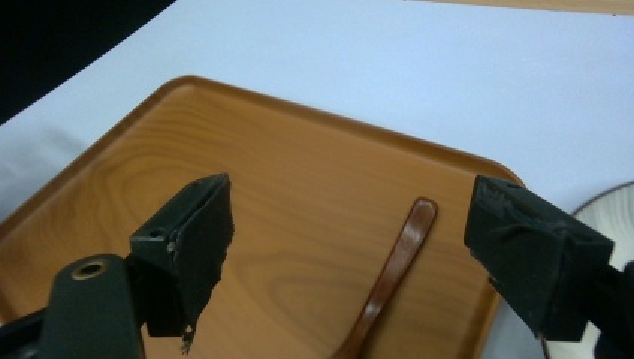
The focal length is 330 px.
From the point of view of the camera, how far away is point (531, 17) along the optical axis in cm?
32.0

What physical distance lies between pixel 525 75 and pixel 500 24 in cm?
8.3

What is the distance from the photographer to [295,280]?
210 millimetres

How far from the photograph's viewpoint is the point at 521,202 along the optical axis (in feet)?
0.25

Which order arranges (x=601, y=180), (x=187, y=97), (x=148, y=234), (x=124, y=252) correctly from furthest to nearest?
(x=187, y=97)
(x=124, y=252)
(x=601, y=180)
(x=148, y=234)

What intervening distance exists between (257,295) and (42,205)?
0.830 ft

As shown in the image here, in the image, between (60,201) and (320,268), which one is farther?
(60,201)

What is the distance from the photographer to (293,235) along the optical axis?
0.756ft

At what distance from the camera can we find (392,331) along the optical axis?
18.0cm

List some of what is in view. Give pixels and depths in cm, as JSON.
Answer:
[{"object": "tray", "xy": [284, 172], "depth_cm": 26.7}]

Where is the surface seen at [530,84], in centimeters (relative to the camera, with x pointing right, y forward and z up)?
(17.8, 26.8, 8.0)

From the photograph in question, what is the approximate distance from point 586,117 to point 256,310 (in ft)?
0.89

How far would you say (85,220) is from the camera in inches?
11.28

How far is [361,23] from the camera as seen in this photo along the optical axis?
38.3cm

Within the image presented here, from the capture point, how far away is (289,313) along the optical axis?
19.9 centimetres

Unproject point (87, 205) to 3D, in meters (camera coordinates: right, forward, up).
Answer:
(-0.211, 0.298, -0.023)

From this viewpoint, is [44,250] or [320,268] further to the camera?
[44,250]

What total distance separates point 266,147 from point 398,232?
0.14 metres
